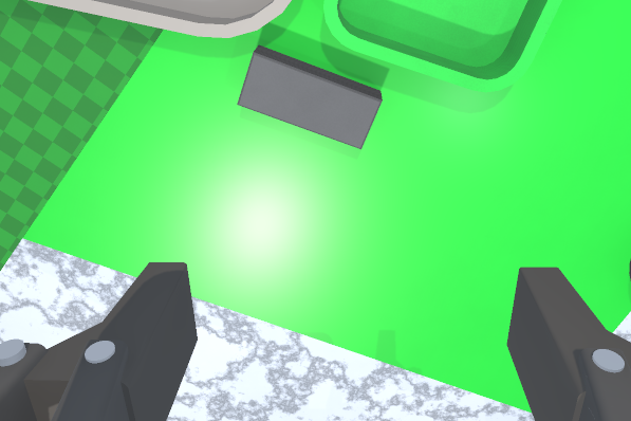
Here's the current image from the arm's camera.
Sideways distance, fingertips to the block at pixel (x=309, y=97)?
Close to 0.024m left.
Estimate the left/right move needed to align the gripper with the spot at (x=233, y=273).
Maybe 0.082m left.
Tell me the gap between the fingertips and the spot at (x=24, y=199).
I'd put it at 0.310m.
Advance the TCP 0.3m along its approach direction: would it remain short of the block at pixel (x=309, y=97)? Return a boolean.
False
